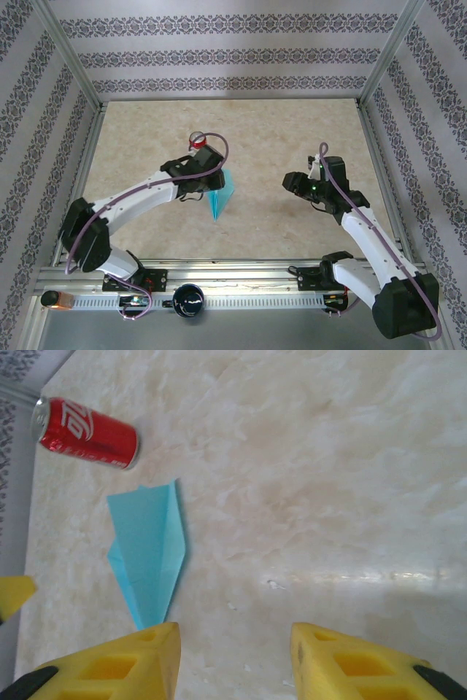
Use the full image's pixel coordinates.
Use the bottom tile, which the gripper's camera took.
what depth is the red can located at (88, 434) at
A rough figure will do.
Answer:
Around 34 centimeters
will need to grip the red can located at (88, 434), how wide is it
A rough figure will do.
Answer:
Around 6 centimeters
